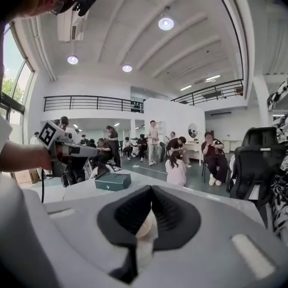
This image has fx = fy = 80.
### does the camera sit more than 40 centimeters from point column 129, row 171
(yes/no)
Yes.

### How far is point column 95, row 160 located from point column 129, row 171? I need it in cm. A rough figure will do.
235 centimeters.

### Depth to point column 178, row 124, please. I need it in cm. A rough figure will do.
369 centimeters.

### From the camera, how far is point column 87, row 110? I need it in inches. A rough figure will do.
167 inches.

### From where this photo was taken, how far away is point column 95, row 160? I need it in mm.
2711 millimeters.

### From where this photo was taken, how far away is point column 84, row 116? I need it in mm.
4206 millimeters.

